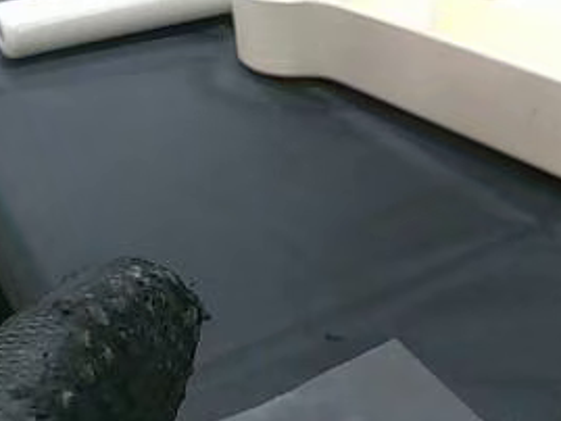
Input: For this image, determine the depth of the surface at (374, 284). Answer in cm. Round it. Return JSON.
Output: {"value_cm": 25}
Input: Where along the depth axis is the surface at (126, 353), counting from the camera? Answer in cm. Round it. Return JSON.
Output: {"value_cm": 9}
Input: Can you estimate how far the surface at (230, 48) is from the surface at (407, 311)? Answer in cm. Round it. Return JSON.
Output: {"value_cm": 22}
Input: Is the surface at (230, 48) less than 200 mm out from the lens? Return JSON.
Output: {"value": false}
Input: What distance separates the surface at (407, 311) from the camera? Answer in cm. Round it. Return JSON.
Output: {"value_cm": 24}
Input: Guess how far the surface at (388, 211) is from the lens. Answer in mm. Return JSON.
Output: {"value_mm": 285}
